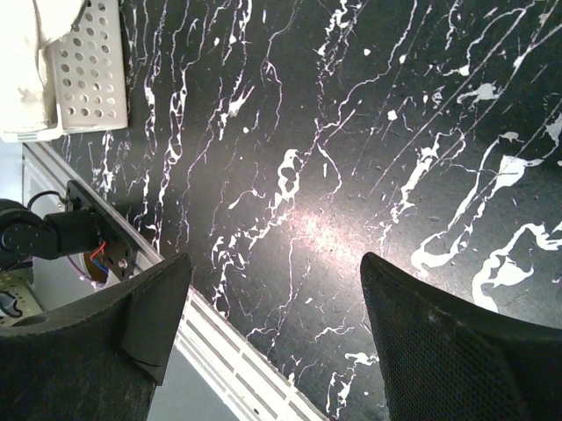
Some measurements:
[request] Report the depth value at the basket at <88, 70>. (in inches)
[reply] It's 15.2 in away.
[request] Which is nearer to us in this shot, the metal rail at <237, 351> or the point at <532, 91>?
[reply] Looks like the point at <532, 91>.
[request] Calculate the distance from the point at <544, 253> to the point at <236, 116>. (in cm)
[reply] That's roughly 25.8 cm.
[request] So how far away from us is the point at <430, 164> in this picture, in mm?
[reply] It's roughly 225 mm from the lens.
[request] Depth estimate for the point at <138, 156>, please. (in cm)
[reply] It's about 43.2 cm away.
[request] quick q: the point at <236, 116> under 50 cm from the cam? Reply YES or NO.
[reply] YES
